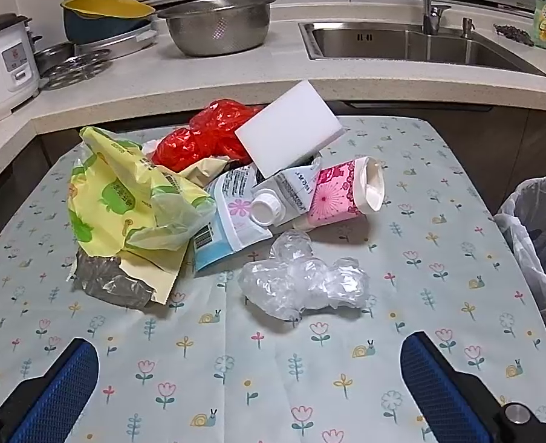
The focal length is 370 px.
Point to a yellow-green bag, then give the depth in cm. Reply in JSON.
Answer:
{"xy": [124, 211], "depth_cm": 34.5}

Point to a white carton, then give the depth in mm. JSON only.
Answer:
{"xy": [289, 193], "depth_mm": 341}

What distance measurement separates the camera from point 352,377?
0.873ft

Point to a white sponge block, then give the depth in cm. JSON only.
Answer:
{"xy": [288, 130], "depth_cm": 38.4}

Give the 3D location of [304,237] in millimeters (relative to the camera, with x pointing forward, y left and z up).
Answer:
(354, -30, -15)

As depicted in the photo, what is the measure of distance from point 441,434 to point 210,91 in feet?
1.979

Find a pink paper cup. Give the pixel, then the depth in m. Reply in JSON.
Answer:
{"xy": [342, 193], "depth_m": 0.351}

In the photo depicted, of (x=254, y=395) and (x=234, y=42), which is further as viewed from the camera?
(x=234, y=42)

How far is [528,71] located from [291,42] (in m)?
0.583

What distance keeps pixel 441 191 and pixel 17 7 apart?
1.377m

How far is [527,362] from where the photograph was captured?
24.8cm

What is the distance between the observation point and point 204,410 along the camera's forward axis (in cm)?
25.3

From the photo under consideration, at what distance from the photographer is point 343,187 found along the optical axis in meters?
0.353

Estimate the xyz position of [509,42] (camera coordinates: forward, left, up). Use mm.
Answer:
(875, -734, 548)

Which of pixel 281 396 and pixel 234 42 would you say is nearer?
pixel 281 396

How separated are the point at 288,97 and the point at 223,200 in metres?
0.130

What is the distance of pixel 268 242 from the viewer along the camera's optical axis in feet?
1.277

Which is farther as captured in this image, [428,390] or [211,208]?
[211,208]

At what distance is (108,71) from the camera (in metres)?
0.786

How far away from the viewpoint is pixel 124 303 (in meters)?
0.332

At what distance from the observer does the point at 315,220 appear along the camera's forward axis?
36.3cm

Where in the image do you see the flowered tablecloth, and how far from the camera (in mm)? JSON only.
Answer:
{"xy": [233, 441], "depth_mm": 233}
